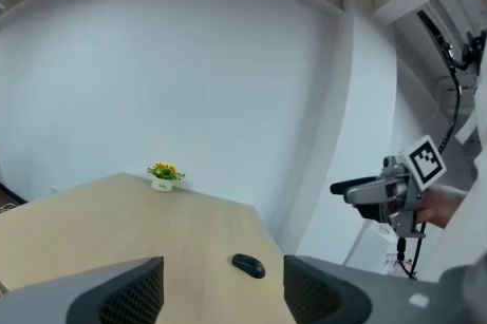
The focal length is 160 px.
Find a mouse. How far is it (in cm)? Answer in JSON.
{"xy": [248, 265], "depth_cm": 46.0}
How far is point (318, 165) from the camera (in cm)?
104.6
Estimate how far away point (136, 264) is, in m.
0.07
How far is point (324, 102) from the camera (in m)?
1.05
